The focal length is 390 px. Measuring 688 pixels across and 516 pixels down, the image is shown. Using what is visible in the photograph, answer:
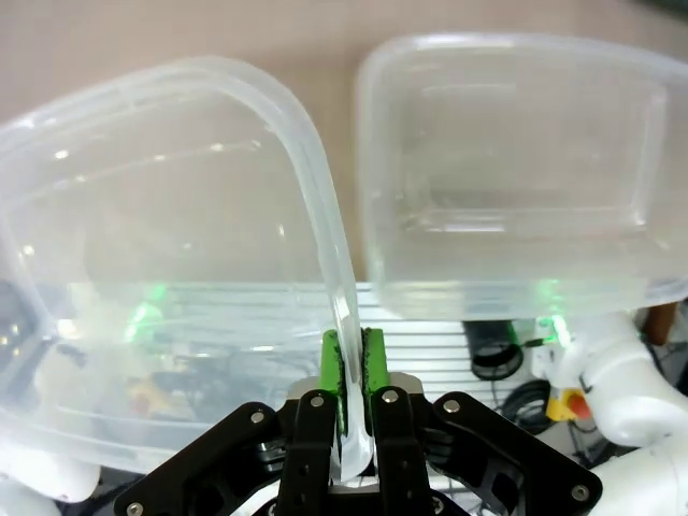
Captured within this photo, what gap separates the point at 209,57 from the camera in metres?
0.290

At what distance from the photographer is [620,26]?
0.237 metres

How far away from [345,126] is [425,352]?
45.2 centimetres

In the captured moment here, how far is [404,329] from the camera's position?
0.637 metres

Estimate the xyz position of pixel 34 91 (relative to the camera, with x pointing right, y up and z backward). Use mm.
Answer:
(-351, 198, -310)

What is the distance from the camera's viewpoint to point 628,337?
1.422 feet

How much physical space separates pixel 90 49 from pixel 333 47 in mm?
247

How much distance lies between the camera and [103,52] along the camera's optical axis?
0.952 ft

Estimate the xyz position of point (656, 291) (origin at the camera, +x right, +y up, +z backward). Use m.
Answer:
(0.291, -0.024, -0.282)

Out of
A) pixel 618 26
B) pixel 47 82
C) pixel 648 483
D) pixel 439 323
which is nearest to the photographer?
pixel 618 26

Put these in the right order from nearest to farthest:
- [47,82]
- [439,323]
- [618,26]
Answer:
1. [618,26]
2. [47,82]
3. [439,323]

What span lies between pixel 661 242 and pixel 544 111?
0.226 m

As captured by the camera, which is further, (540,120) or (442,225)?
(442,225)

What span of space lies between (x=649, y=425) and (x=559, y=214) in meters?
0.284

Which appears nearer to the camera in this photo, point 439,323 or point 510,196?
point 510,196

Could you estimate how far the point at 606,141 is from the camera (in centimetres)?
29.9

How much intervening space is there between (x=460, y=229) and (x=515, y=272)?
0.082 m

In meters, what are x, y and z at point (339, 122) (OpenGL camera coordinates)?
(-0.005, 0.125, -0.323)

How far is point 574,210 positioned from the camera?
342 mm

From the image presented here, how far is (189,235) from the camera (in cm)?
31.3

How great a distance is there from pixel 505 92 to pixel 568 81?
0.204ft

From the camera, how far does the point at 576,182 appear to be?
326mm
